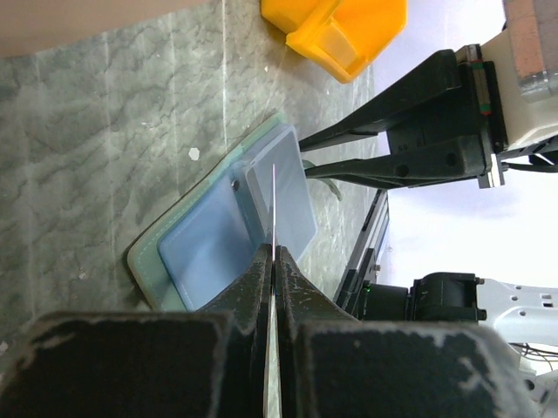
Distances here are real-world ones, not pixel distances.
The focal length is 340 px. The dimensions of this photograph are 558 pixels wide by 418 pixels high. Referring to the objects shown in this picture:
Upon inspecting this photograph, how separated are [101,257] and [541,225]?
72.6cm

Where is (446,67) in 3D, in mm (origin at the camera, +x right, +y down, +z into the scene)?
(90, -77, 180)

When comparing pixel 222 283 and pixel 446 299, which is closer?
pixel 222 283

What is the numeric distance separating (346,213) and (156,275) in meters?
0.315

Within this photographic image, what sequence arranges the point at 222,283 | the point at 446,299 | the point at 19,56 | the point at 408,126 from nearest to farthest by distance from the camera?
1. the point at 19,56
2. the point at 222,283
3. the point at 408,126
4. the point at 446,299

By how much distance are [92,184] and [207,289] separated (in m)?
0.076

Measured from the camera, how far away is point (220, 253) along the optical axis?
6.94 inches

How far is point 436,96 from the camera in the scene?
188 mm

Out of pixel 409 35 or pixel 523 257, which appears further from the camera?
pixel 523 257

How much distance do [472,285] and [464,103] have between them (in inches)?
11.61

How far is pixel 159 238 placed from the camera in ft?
0.464

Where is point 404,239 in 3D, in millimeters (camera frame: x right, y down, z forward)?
(275, 62, 740)

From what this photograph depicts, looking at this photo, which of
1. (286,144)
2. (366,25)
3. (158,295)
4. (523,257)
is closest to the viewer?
(158,295)

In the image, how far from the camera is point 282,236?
0.219 m

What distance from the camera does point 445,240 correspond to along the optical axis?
701 millimetres

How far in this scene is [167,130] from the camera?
0.493 feet

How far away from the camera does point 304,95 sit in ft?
0.957

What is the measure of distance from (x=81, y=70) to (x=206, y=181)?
7.2cm

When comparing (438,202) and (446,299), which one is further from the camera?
(438,202)

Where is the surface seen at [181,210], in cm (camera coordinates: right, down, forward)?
(-4.3, 0.0, 15.4)

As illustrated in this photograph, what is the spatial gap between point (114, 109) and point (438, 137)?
0.182m

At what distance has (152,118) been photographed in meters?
0.142

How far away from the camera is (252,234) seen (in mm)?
203
